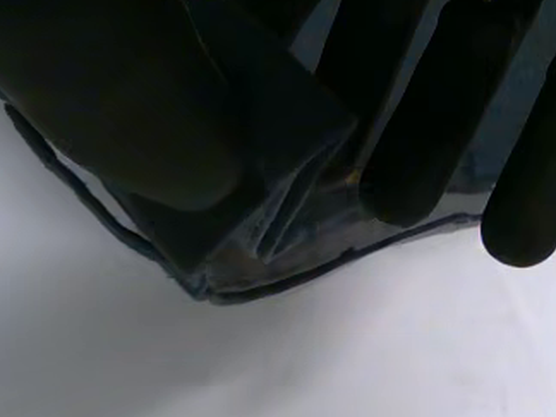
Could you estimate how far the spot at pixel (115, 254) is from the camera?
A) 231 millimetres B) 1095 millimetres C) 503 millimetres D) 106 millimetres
A)
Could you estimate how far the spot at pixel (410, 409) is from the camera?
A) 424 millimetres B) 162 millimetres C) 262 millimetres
C)
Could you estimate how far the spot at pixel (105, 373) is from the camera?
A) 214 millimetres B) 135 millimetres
A)
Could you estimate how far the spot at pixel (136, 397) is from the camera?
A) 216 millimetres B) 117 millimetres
A)
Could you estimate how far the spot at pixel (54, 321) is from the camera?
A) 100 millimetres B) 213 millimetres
B)
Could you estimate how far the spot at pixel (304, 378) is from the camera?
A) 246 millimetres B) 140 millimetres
A)
